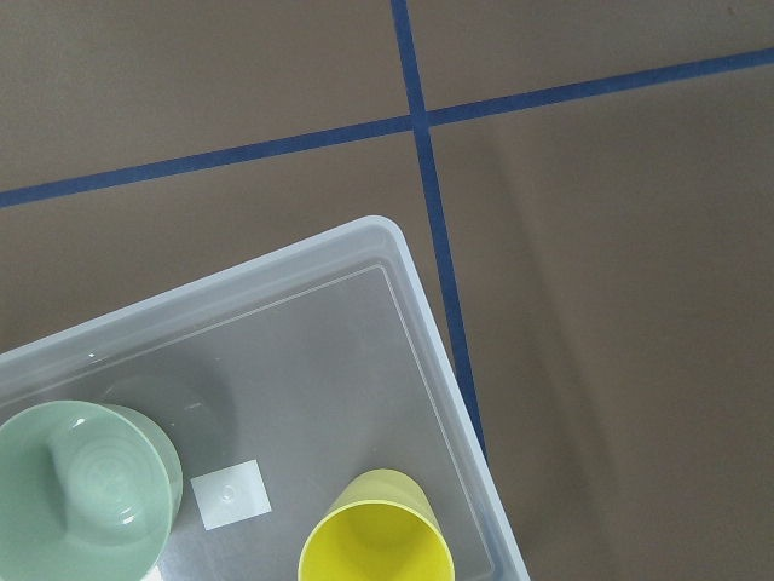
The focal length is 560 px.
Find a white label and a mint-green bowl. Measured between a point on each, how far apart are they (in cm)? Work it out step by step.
White label: at (230, 494), depth ≈ 36.3 cm
Mint-green bowl: at (86, 484), depth ≈ 36.1 cm
Gap in the image plane ≈ 9.2 cm
Depth gap = 36.3 - 36.1 = 0.2 cm
Distance = √(gap in the image plane² + depth gap²) = √(9.2² + 0.2²) = 9.2 cm
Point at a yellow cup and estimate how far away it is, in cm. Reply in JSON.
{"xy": [377, 533], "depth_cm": 35.1}
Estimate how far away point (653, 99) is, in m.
0.353
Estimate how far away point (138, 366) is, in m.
0.364
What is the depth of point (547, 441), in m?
0.357
